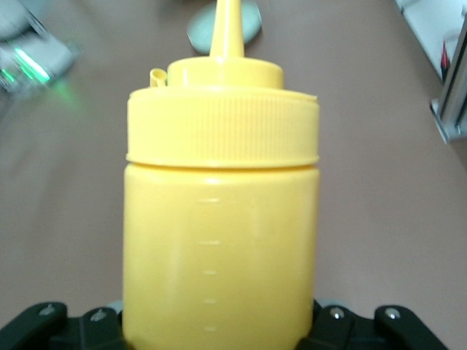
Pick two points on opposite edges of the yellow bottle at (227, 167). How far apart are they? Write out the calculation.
True span ≈ 5.6 cm
Endpoints: (127, 166), (315, 169)
Span in pixels = √((315 − 127)² + (169 − 166)²) = 188 px
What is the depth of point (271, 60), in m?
0.755
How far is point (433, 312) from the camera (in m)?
0.403
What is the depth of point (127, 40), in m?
0.981
